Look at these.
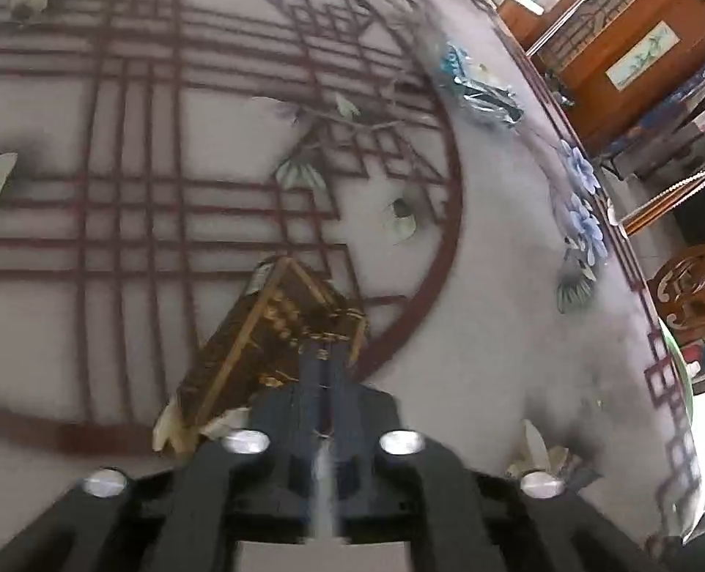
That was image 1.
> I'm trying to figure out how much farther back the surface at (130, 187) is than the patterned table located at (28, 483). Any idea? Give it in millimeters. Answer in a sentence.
I'd say 60 millimeters.
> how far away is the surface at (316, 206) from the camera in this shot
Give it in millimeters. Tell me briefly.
Roughly 217 millimeters from the viewpoint.
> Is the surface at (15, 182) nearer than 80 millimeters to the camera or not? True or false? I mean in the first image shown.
false
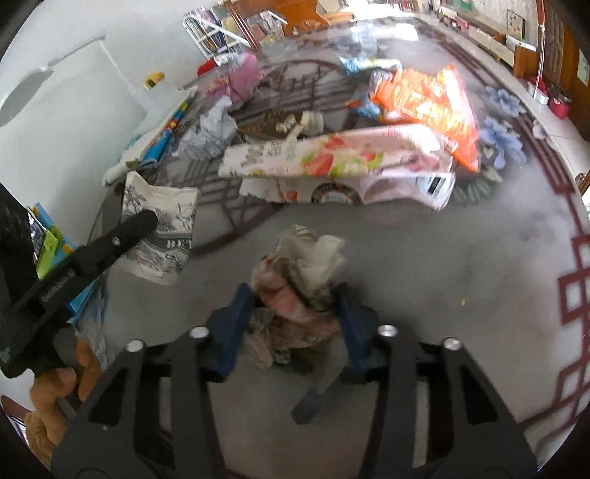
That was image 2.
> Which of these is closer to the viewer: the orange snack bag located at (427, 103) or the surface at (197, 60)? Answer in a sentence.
It's the orange snack bag located at (427, 103).
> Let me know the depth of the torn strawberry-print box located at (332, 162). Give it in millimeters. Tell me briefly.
About 128 millimeters from the camera.
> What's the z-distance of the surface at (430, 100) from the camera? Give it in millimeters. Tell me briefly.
131 millimeters from the camera.
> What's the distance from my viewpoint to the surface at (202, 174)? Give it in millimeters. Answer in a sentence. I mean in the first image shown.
That's 191 millimeters.
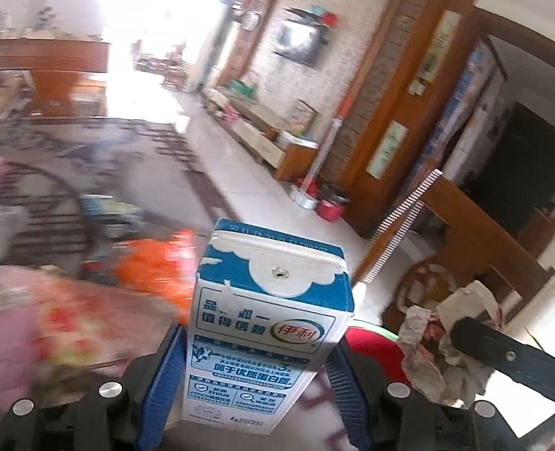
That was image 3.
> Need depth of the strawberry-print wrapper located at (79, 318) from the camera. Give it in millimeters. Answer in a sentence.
That's 171 millimeters.
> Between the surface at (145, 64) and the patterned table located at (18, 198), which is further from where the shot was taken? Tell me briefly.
The surface at (145, 64), I'd say.
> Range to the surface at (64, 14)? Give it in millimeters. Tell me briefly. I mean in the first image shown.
About 181 millimeters.
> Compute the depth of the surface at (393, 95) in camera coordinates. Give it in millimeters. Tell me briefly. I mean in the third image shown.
Roughly 2146 millimeters.
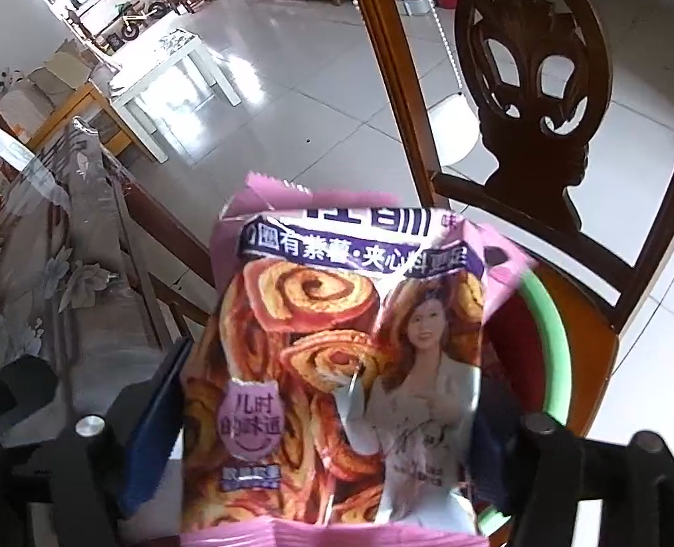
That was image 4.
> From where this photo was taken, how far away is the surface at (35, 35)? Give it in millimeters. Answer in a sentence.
The surface at (35, 35) sits about 2352 millimeters away.
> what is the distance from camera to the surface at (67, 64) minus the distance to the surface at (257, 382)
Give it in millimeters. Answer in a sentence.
The gap is 2348 millimeters.
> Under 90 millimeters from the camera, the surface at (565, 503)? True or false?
true
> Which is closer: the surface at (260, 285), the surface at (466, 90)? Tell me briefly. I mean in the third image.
Closer: the surface at (260, 285)
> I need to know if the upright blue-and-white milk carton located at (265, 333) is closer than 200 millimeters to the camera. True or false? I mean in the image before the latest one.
true
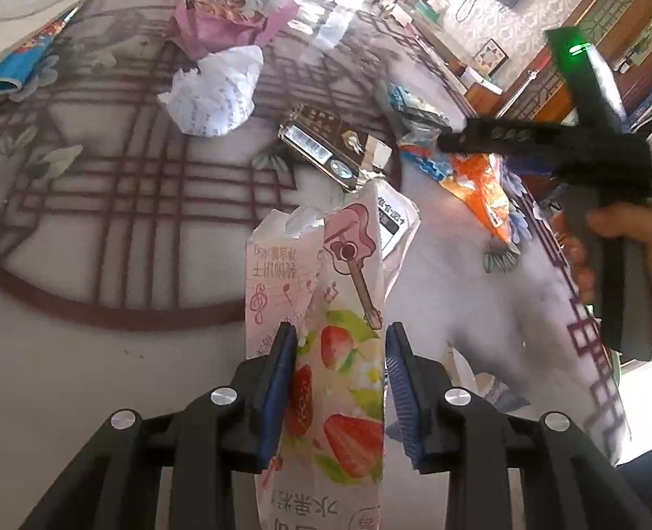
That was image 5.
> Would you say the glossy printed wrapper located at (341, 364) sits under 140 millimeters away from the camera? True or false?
true
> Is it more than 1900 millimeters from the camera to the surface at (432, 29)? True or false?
true
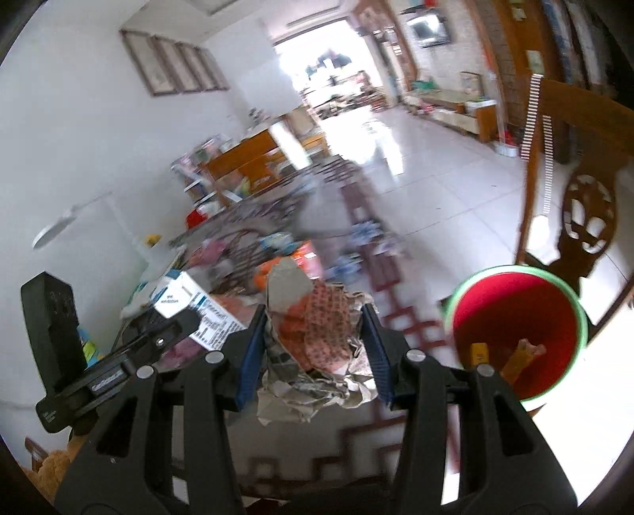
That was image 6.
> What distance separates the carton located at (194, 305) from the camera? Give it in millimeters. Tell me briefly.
167 millimeters or so.
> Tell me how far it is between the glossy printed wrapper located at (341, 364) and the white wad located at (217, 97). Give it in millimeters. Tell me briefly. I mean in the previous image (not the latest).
Best guess: 180 millimeters.
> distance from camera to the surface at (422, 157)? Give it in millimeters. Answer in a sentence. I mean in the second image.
It's roughly 109 millimeters from the lens.
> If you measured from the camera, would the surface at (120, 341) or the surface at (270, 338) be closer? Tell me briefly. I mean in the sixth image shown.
Looks like the surface at (270, 338).
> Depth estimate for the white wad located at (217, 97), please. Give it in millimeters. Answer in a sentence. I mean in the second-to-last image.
The depth is 190 millimeters.
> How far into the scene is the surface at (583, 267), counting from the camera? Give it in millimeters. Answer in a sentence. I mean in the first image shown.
That's 331 millimeters.
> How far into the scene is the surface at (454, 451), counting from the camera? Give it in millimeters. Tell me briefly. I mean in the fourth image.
Maybe 85 millimeters.
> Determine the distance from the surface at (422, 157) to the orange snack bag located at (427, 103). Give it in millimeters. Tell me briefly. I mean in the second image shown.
Roughly 67 millimeters.
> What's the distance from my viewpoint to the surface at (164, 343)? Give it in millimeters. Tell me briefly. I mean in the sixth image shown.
Close to 135 millimeters.
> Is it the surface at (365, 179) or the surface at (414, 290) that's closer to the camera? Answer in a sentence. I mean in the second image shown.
The surface at (414, 290) is closer.
